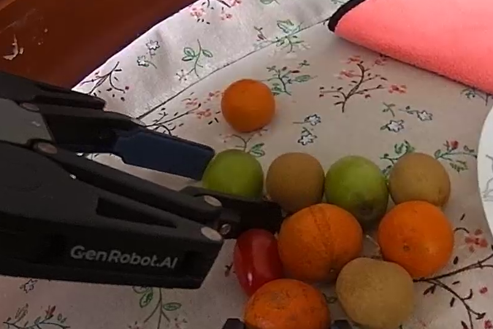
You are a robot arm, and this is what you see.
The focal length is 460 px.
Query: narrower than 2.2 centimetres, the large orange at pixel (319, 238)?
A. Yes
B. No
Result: B
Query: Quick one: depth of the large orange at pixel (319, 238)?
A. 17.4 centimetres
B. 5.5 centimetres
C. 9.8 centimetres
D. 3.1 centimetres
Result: A
